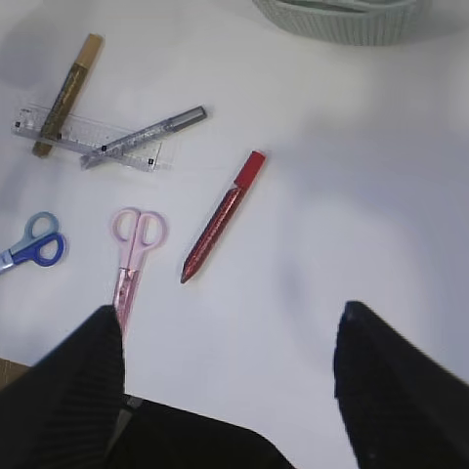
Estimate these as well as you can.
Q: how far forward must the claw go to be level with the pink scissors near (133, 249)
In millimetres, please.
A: 289 mm along the approach axis.
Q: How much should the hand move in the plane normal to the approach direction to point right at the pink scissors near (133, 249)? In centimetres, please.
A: It's 8 cm left and 14 cm down.
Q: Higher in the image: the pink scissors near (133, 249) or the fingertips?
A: The pink scissors near (133, 249) is higher in the image.
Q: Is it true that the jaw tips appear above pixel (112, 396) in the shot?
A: Yes.
